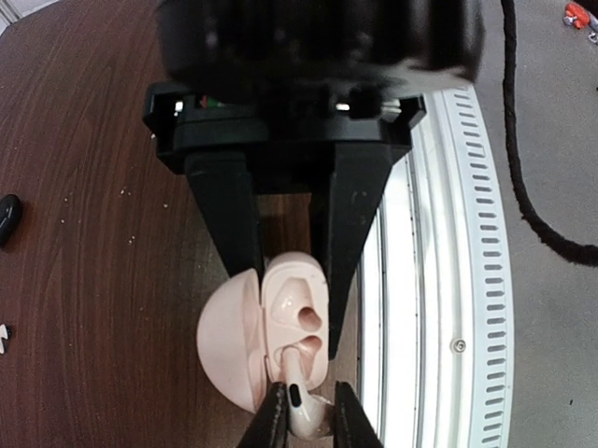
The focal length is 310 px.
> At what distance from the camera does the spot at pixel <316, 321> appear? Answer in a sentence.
The camera is separated from the spot at pixel <316, 321> by 3.9 in.
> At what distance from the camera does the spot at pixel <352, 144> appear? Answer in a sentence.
The camera is separated from the spot at pixel <352, 144> by 3.7 in.
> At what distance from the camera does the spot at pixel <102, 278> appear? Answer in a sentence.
The camera is separated from the spot at pixel <102, 278> by 9.0 in.
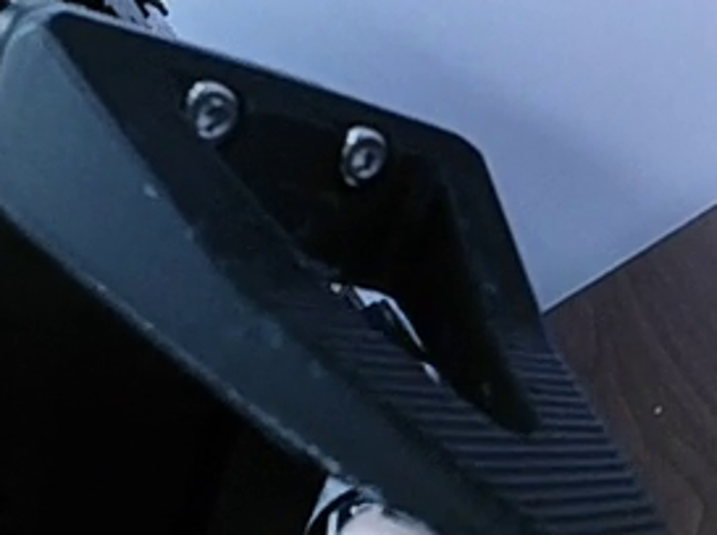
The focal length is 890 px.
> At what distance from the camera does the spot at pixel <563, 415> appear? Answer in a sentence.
The camera is separated from the spot at pixel <563, 415> by 3.3 in.
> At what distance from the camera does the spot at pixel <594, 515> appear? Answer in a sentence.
The camera is separated from the spot at pixel <594, 515> by 2.7 in.
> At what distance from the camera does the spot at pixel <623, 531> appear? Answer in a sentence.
The camera is separated from the spot at pixel <623, 531> by 2.7 in.
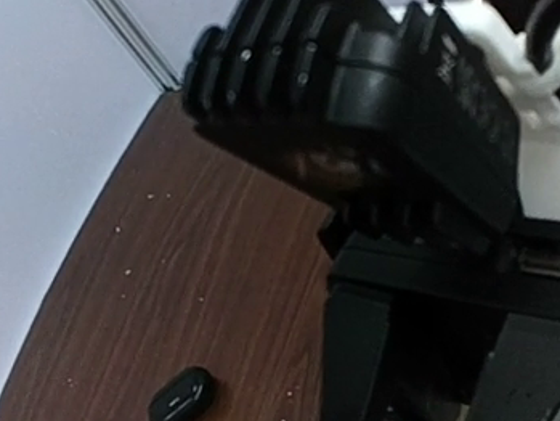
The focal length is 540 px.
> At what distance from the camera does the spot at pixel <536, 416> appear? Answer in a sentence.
The camera is separated from the spot at pixel <536, 416> by 3.5 in.
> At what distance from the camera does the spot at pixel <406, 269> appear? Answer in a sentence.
The camera is separated from the spot at pixel <406, 269> by 4.9 in.
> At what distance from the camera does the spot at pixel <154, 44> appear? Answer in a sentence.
The camera is separated from the spot at pixel <154, 44> by 33.8 in.
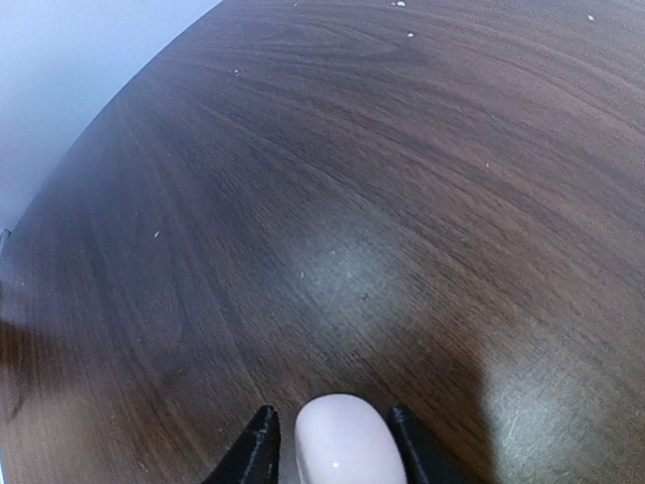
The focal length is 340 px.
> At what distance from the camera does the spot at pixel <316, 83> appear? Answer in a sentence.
The camera is separated from the spot at pixel <316, 83> by 7.7 in.
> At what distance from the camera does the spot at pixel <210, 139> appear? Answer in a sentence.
The camera is separated from the spot at pixel <210, 139> by 8.4 in.
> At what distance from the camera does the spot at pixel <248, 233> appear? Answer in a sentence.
The camera is separated from the spot at pixel <248, 233> by 6.2 in.
